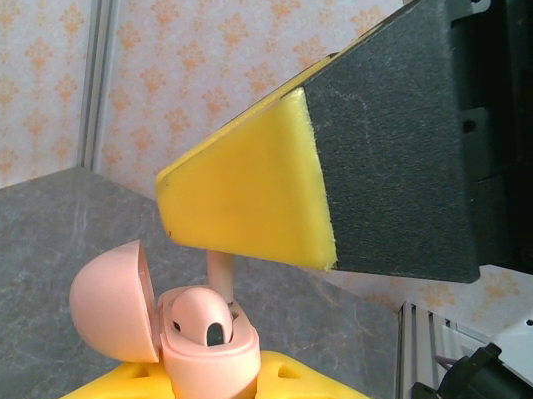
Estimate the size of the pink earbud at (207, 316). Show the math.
True size ≈ 1.2 cm
Edge pixels: (172, 316), (231, 316)
Apparent size = 231 - 172 = 59 px
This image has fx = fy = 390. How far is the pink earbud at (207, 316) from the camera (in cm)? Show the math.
Distance from the camera = focal length * true size / apparent size = 390 * 1.2 / 59 = 7.9 cm
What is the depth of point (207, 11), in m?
0.69
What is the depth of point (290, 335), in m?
0.55
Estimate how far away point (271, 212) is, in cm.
7.7
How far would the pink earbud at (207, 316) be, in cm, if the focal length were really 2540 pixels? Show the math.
Distance from the camera = focal length * true size / apparent size = 2540 * 1.2 / 59 = 51.7 cm
